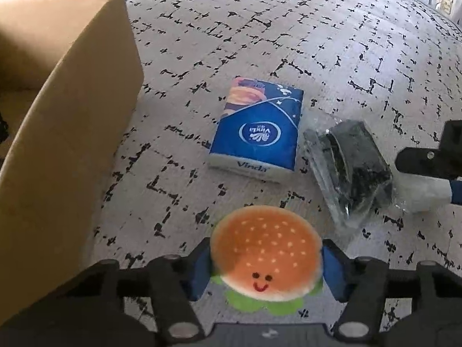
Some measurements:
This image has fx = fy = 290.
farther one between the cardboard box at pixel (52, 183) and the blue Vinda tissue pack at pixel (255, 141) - the blue Vinda tissue pack
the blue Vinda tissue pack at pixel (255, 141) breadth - 1.9 in
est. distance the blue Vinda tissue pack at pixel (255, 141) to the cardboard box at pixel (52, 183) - 4.4 in
